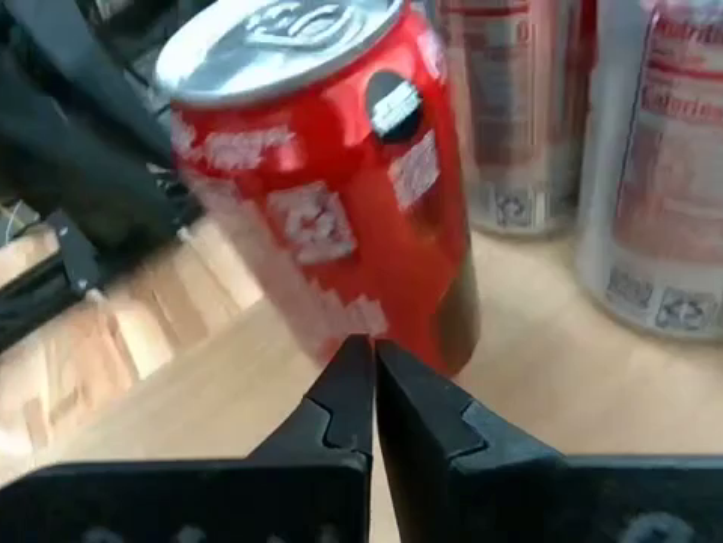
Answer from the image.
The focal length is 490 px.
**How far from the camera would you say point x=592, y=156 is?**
14.0 centimetres

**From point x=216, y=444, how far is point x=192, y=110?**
13.0 centimetres

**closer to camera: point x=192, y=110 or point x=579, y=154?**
point x=192, y=110

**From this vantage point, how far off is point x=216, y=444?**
18.0 centimetres

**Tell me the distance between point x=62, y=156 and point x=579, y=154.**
16.6 centimetres

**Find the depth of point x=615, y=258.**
15.1 centimetres

